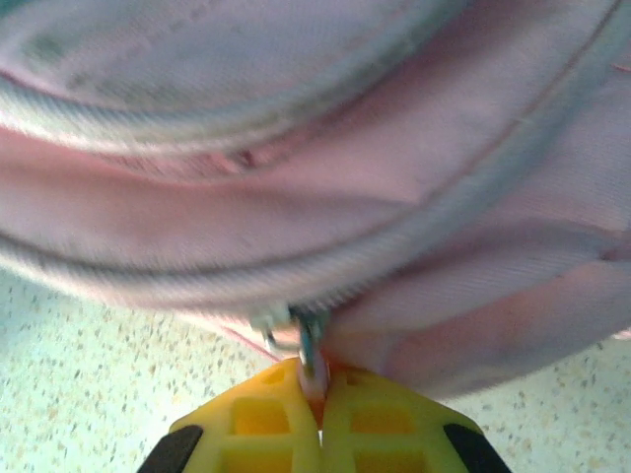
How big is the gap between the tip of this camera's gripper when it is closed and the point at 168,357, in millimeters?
135

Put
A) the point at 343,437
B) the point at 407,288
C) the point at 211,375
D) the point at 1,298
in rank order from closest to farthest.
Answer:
the point at 343,437
the point at 407,288
the point at 211,375
the point at 1,298

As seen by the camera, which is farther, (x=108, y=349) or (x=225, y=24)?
(x=108, y=349)

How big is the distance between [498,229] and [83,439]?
0.748 ft

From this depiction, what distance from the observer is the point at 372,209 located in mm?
69

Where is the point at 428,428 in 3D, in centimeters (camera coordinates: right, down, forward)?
(1.8, 3.0, 6.2)

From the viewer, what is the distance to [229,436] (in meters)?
0.061

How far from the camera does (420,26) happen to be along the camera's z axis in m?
0.068

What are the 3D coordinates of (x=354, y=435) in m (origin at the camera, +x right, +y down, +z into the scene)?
(0.006, 0.031, 0.061)

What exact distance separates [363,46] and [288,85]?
1.5 cm

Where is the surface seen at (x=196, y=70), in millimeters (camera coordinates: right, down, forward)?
(-20, -28, 64)

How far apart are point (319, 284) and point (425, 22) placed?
5.0cm

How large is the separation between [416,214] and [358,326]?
2.9 cm

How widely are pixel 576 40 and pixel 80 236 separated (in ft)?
0.325

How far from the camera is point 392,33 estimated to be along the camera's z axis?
67 mm

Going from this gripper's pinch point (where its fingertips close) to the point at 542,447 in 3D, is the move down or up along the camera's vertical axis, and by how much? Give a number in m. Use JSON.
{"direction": "down", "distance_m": 0.050}

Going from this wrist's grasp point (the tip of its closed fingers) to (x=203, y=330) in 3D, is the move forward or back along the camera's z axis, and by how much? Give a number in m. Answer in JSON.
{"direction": "forward", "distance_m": 0.105}

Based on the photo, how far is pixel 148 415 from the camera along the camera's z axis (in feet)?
0.643

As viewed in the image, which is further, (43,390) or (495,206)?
(43,390)

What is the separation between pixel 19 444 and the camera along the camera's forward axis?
8.22 inches

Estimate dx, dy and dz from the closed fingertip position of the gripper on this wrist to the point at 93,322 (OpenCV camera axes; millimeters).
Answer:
(-126, 11, 121)

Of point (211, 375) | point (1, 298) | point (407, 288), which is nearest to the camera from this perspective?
point (407, 288)

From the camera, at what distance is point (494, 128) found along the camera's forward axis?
0.072 meters

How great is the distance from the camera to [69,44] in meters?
0.064

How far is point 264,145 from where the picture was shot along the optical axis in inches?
2.69

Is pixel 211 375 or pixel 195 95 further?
pixel 211 375

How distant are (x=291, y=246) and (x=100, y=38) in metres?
0.048
